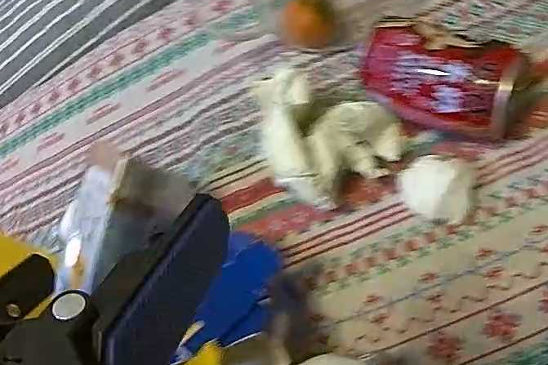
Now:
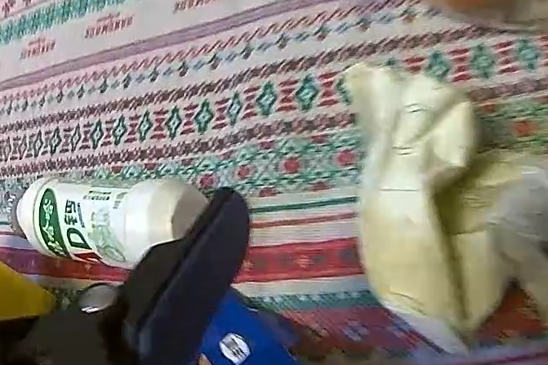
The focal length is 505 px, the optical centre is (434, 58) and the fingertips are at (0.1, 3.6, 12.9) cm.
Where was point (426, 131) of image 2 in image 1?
[284, 93]
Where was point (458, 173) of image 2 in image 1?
[305, 109]
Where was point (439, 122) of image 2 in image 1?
[290, 87]
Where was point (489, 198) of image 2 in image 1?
[324, 120]
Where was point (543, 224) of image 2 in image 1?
[351, 123]
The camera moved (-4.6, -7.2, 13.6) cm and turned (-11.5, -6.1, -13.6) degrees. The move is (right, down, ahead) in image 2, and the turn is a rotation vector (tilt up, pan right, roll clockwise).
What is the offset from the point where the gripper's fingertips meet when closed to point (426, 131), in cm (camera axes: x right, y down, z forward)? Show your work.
Match in image 1: (284, 93)
Lens distortion: small
With the camera's turn undone = (284, 93) rotated by (11.5, 6.1, 13.6) degrees = (347, -37)
Shift in y = -37 − 131 = -168 px
Pixels from centre = -37 − 58 = -95 px
Depth = (focal length × move down − pixels from centre × move ahead) / shift = (505 × (-7.2) − (-95) × 13.6) / (-168) = (-3636 − (-1292)) / (-168) = -2344 / (-168) = 14.0 cm
Right of the camera = (x − centre x) × depth / focal length = (426 − 434) × 14.0 / 505 = -0.2 cm
Down from the camera = (y − centre y) × depth / focal length = (131 − 58) × 14.0 / 505 = 2.0 cm
From the fingertips = (right, down, depth) − fingertips = (-0.2, 2.0, 14.0) − (0.1, 3.6, 12.9) = (-0.3, -1.6, 1.1) cm
Between the fingers? maybe
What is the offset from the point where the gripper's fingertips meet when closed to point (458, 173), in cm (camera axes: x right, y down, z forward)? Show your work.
Match in image 1: (305, 109)
Lens distortion: small
With the camera's turn undone = (305, 109) rotated by (11.5, 6.1, 13.6) degrees = (364, -17)
Shift in y = -17 − 173 = -190 px
Pixels from centre = -17 − 58 = -75 px
Depth = (focal length × move down − pixels from centre × move ahead) / shift = (505 × (-7.2) − (-75) × 13.6) / (-190) = (-3636 − (-1020)) / (-190) = -2616 / (-190) = 13.8 cm
Right of the camera = (x − centre x) × depth / focal length = (458 − 434) × 13.8 / 505 = 0.7 cm
Down from the camera = (y − centre y) × depth / focal length = (173 − 58) × 13.8 / 505 = 3.1 cm
From the fingertips = (right, down, depth) − fingertips = (0.7, 3.1, 13.8) − (0.1, 3.6, 12.9) = (0.6, -0.5, 0.9) cm
Between the fingers? maybe
